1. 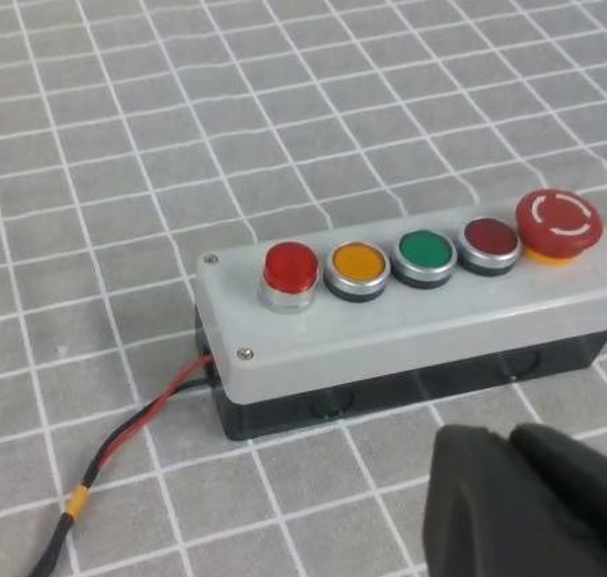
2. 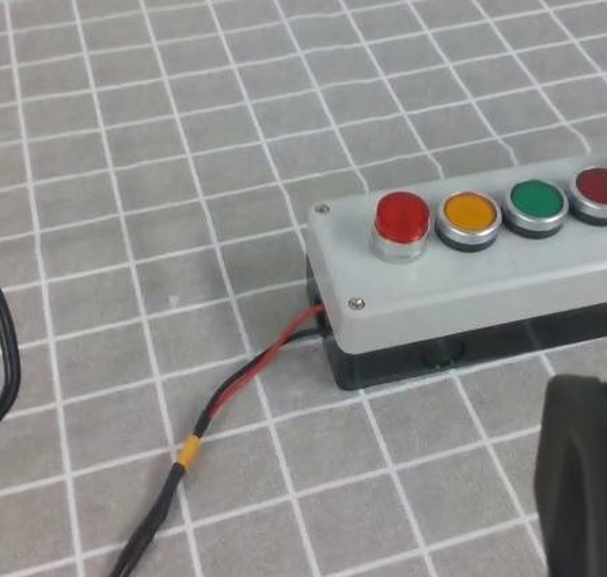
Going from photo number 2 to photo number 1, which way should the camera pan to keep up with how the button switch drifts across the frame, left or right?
left
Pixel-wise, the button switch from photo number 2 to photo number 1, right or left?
left
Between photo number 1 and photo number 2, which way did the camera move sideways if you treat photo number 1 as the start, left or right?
left
